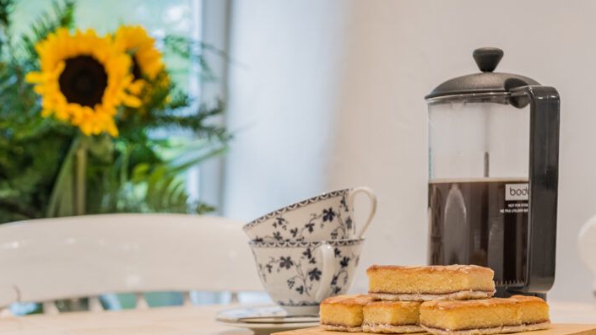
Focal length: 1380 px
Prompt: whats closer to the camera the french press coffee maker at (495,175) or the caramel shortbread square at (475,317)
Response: the caramel shortbread square

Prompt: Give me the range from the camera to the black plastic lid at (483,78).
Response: 45.2 in

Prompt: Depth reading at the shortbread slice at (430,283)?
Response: 40.2 in

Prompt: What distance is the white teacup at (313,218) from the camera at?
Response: 45.9 in

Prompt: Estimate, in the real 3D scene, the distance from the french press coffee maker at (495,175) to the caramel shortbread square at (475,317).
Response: 9.8 in

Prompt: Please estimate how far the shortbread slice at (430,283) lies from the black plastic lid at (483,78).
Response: 8.5 in

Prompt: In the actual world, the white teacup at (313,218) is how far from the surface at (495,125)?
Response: 7.2 in

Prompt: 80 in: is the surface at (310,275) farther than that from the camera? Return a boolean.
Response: false

